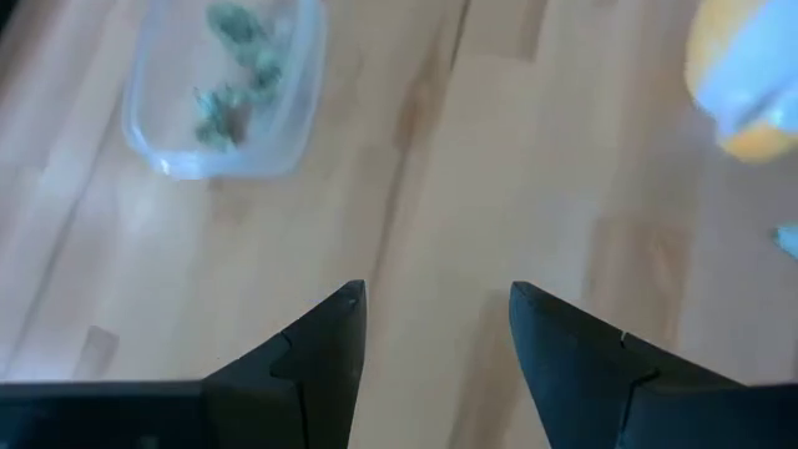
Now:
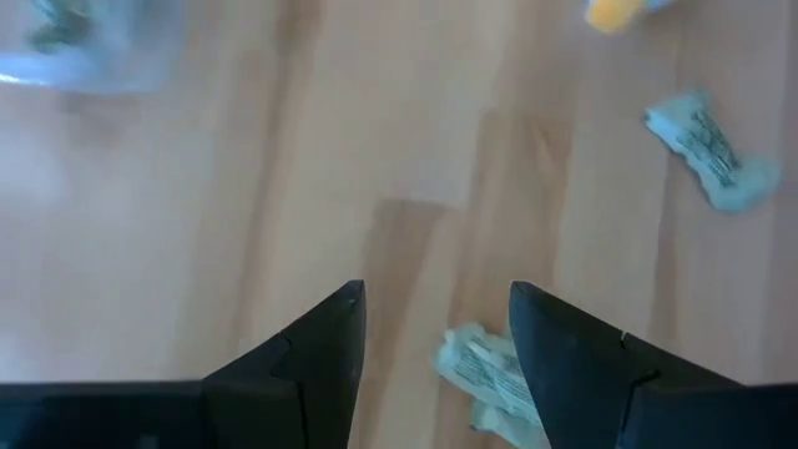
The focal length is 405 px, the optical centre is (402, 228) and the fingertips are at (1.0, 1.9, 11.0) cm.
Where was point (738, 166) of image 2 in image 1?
out of view
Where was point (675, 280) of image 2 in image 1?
out of view
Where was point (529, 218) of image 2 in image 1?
[644, 326]
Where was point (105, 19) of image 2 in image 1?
[254, 118]
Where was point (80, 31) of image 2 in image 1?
[233, 128]
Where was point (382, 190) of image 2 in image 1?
[491, 282]
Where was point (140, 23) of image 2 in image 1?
[281, 121]
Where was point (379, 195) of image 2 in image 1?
[487, 288]
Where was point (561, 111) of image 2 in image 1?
[679, 221]
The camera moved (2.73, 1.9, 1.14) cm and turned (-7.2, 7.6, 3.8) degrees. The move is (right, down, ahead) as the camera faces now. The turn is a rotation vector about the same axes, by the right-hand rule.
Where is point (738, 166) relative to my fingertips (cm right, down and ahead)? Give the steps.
Match in image 1: out of view, so can't triangulate
Estimated depth ≈ 17.4 cm
Right of the camera ≈ 14.7 cm
Down from the camera ≈ -2.7 cm
From the fingertips = (right, down, depth) − fingertips = (14.7, -2.7, 17.4) − (1.0, 1.9, 11.0) = (13.7, -4.6, 6.4) cm
Between the fingers? no
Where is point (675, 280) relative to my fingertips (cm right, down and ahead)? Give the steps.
Match in image 1: out of view, so can't triangulate
Estimated depth ≈ 17.8 cm
Right of the camera = (x − centre x) × depth / focal length = (675 − 402) × 17.8 / 405 = 12.0 cm
Down from the camera = (y − centre y) × depth / focal length = (280 − 228) × 17.8 / 405 = 2.3 cm
From the fingertips = (right, down, depth) − fingertips = (12.0, 2.3, 17.8) − (1.0, 1.9, 11.0) = (11.0, 0.4, 6.8) cm
Between the fingers? no
